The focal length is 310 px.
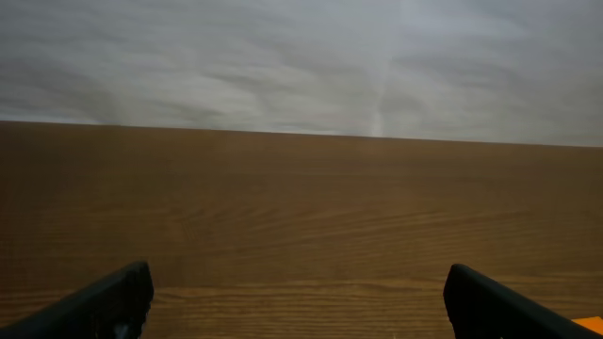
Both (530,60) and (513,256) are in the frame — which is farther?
(530,60)

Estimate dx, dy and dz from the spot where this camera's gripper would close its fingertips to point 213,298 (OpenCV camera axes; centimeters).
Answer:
(-7.8, 8.5, 18.9)

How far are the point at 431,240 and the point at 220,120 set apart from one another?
0.439 m

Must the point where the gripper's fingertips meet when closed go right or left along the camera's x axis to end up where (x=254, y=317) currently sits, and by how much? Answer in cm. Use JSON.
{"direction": "left", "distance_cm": 3.7}

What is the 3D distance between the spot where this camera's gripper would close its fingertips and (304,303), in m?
0.214

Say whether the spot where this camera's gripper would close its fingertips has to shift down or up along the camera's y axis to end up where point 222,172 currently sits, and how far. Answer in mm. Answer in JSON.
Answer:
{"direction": "up", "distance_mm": 32}

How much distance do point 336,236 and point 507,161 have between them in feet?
1.561

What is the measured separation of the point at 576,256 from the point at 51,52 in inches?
33.42

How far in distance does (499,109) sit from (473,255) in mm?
449

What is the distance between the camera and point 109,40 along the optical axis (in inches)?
20.39

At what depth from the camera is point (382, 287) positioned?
316 mm

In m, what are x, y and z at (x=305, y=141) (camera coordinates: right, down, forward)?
(0.019, -0.057, 0.611)

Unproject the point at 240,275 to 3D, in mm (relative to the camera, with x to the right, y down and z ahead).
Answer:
(-57, 108, 312)

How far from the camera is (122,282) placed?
8.4 cm

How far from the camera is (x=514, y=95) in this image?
25.81 inches

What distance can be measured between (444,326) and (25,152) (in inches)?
24.44

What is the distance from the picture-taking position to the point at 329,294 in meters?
0.303

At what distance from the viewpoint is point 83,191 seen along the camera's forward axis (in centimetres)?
40.5

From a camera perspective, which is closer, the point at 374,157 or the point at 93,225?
the point at 93,225

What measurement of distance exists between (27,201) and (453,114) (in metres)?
0.755

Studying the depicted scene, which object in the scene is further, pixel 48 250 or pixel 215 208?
pixel 215 208

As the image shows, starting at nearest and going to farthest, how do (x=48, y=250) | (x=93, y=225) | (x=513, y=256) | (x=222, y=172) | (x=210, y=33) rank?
(x=48, y=250) → (x=93, y=225) → (x=513, y=256) → (x=222, y=172) → (x=210, y=33)

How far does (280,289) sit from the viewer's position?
0.302 m

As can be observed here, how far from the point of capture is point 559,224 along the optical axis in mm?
449

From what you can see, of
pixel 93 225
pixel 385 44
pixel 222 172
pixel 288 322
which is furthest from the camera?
pixel 385 44

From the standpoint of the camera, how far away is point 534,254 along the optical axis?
38.4 cm

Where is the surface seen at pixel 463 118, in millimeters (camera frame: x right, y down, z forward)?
(370, -116, 671)
